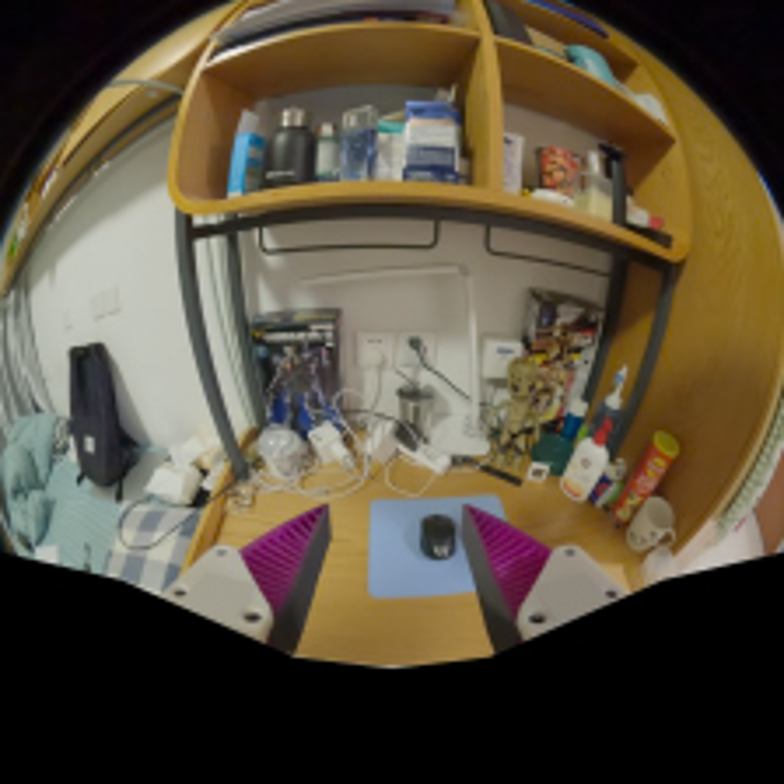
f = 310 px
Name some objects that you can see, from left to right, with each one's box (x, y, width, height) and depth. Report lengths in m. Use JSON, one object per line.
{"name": "black bottle", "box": [262, 108, 53, 81], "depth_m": 0.289}
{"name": "blue mouse pad", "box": [368, 494, 136, 104], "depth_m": 0.458}
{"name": "black computer mouse", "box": [420, 514, 35, 46], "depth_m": 0.475}

